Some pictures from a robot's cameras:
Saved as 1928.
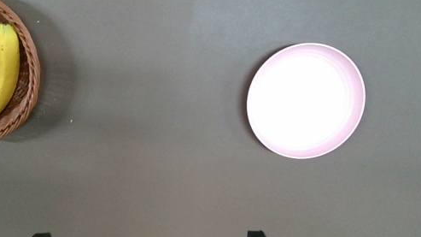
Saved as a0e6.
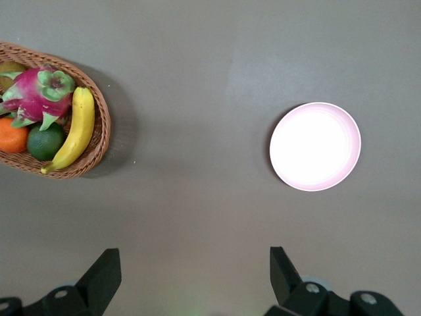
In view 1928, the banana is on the left.
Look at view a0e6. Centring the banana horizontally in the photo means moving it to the right.
